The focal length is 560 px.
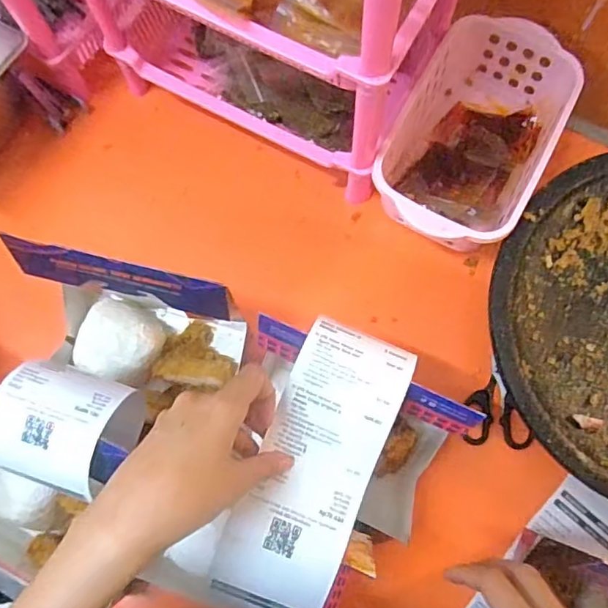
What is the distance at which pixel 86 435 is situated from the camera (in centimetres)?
38.7

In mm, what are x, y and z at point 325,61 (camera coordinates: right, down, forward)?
(17, -182, 427)

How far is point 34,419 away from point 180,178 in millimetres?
334

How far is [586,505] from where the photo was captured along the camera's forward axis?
1.648 feet

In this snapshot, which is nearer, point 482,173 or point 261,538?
point 261,538

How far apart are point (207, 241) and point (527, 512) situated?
42.9cm

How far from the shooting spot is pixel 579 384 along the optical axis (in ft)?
1.66

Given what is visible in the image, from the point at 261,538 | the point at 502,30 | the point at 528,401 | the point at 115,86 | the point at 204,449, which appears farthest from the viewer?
the point at 115,86

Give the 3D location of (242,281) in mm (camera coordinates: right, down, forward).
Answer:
(-65, -24, 617)

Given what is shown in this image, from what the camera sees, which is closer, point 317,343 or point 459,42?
point 317,343

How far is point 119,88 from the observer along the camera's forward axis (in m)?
0.64

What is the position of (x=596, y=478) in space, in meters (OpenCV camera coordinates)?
(0.250, 0.149, 0.462)

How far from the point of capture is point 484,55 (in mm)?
607

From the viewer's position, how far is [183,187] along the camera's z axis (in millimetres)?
637

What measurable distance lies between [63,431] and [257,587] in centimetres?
16.8

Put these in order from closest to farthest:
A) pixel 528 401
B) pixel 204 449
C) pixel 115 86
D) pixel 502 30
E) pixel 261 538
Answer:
pixel 204 449 < pixel 261 538 < pixel 528 401 < pixel 502 30 < pixel 115 86

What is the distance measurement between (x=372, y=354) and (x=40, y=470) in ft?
0.79

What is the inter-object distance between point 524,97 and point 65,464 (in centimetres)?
58.3

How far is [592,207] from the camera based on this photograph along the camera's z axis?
0.55 m

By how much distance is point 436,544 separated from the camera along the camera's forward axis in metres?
0.51

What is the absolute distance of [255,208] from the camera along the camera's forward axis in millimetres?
622

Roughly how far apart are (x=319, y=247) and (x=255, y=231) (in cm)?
7.5
